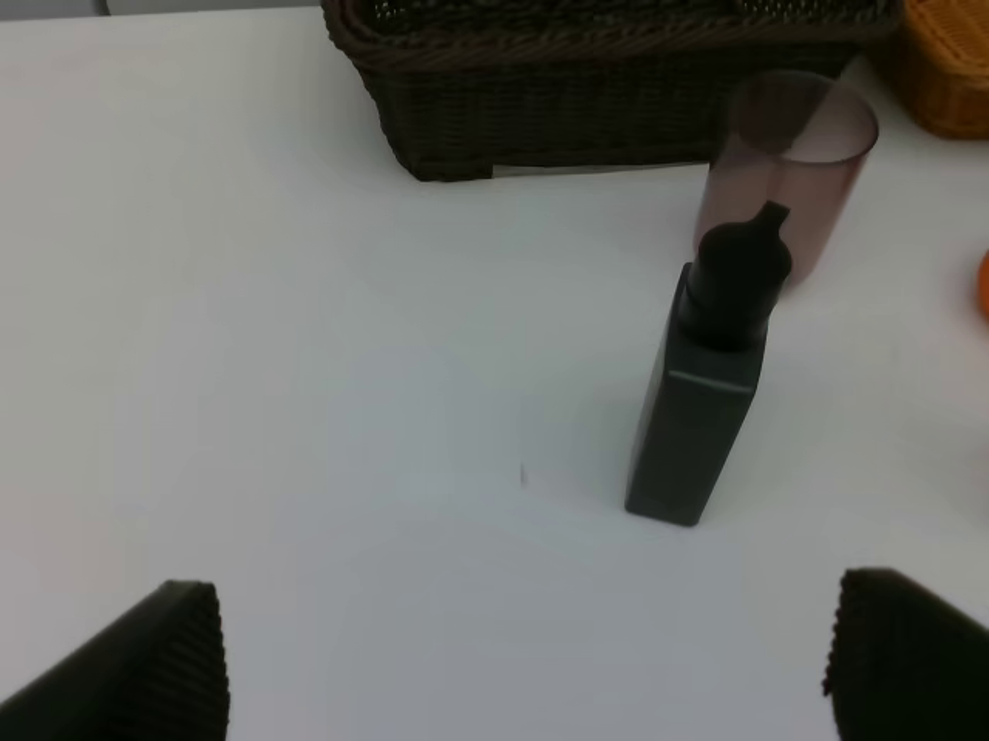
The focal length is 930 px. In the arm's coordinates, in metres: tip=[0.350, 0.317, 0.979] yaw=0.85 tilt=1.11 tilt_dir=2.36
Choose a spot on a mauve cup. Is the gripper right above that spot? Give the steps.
Mauve cup: pixel (801, 135)
Going straight down, the gripper lands: below the image
Offset right in the image ≈ 0.163 m
Offset up in the image ≈ 0.332 m
Image right, in the arm's axes = (cos(yaw), sin(yaw)) = (cos(0.85), sin(0.85)) = (0.660, 0.751)
Image up, in the arm's axes = (-sin(yaw), cos(yaw)) = (-0.751, 0.660)
Move = offset right × image right + offset up × image up = 0.163 × (0.660, 0.751) + 0.332 × (-0.751, 0.660) = (-0.142, 0.342) m
Target = tip + move = (0.350, 0.317) + (-0.142, 0.342) = (0.208, 0.659) m
Distance to move = √((-0.142)² + 0.342²) = 0.370 m
Lined up (within 0.02 m)? 0.370 ≥ 0.02, so no
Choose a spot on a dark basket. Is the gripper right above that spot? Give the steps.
Dark basket: pixel (479, 85)
Going straight down, the gripper lands: below the image
Offset right in the image ≈ 0.005 m
Offset up in the image ≈ 0.357 m
Image right, in the arm's axes = (cos(yaw), sin(yaw)) = (cos(0.85), sin(0.85)) = (0.660, 0.751)
Image up, in the arm's axes = (-sin(yaw), cos(yaw)) = (-0.751, 0.660)
Move = offset right × image right + offset up × image up = 0.005 × (0.660, 0.751) + 0.357 × (-0.751, 0.660) = (-0.265, 0.239) m
Target = tip + move = (0.350, 0.317) + (-0.265, 0.239) = (0.085, 0.556) m
Distance to move = √((-0.265)² + 0.239²) = 0.357 m
Lined up (within 0.02 m)? 0.357 ≥ 0.02, so no
